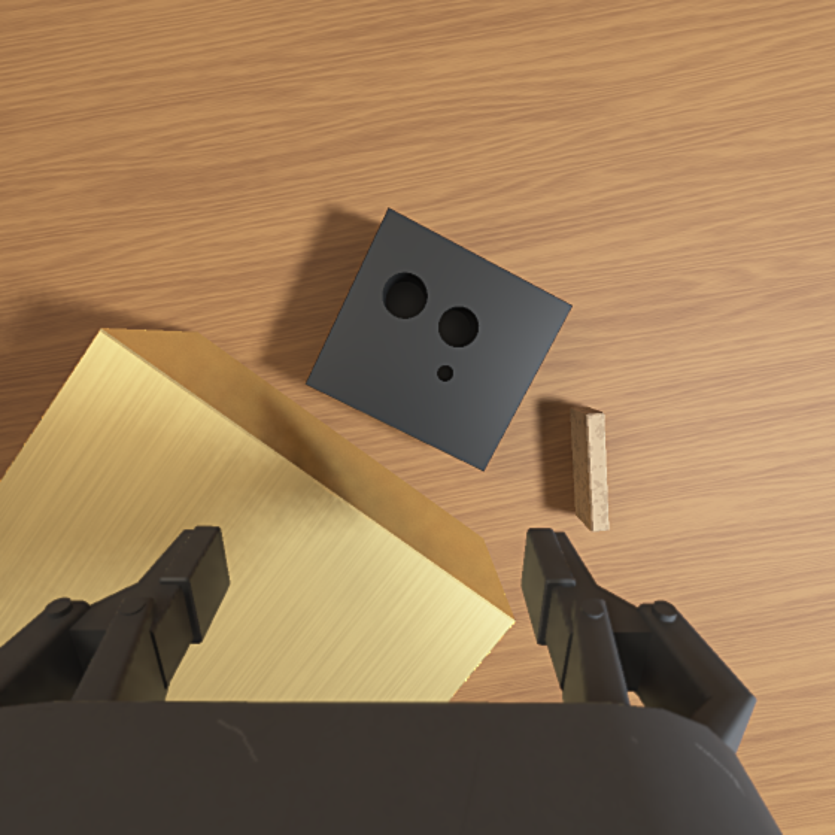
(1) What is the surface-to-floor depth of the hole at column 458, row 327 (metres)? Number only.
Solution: 0.03
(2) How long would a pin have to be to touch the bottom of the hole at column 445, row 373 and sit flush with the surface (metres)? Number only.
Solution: 0.01
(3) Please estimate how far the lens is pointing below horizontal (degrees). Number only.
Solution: 81
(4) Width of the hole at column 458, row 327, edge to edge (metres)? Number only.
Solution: 0.02
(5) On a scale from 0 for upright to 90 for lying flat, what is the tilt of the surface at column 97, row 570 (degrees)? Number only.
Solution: 90
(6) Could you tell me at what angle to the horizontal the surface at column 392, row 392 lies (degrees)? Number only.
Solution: 0
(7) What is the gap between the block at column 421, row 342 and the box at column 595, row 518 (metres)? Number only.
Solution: 0.03
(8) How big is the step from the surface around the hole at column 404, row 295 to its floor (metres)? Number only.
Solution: 0.03
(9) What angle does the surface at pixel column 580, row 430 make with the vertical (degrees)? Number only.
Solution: 1
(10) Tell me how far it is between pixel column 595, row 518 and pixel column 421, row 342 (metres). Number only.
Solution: 0.12
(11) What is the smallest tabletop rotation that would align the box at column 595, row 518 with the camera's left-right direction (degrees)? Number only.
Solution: 84
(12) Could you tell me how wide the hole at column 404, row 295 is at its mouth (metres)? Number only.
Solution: 0.02
